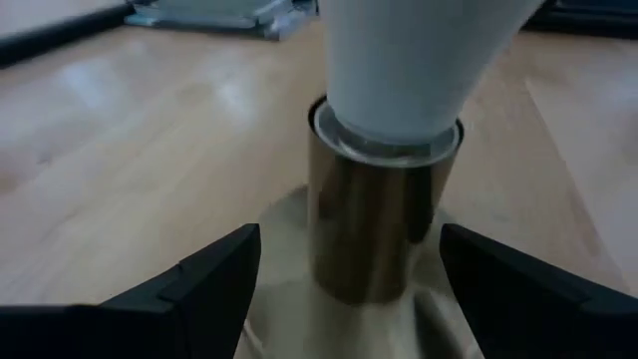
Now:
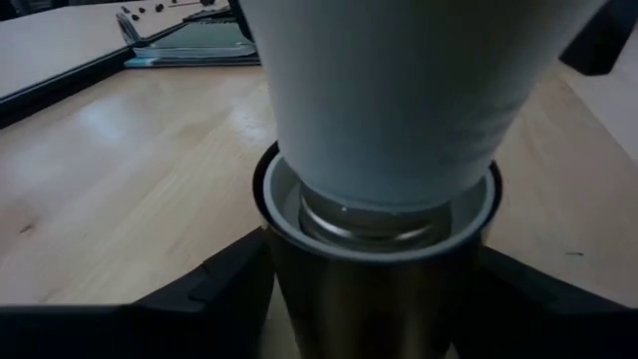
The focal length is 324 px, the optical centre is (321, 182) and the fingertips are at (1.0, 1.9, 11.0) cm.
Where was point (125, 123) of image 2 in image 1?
[118, 82]
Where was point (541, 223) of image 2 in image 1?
[482, 194]
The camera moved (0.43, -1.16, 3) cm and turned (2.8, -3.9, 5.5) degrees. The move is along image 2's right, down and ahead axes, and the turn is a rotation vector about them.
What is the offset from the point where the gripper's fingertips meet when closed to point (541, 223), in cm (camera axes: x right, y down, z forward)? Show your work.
Match in image 1: (482, 194)
Lens distortion: small
Without the rotation = (482, 194) rotated by (-2.8, 3.9, -5.5) degrees = (512, 193)
Shift in y = 193 - 223 = -30 px
Pixels from centre = 193 - 182 = 11 px
Depth = (focal length * move down - pixels from centre * move ahead) / shift = (324 * (-1.16) - 11 * 3) / (-30) = (-375.84 - 33) / (-30) = -408.84 / (-30) = 13.6 cm
Right of the camera ≈ 9.4 cm
Down from the camera ≈ 1.8 cm
Offset = (right, down, depth) - fingertips = (9.4, 1.8, 13.6) - (1.0, 1.9, 11.0) = (8.4, -0.1, 2.6) cm
Would closing now pinch that exact spot? no
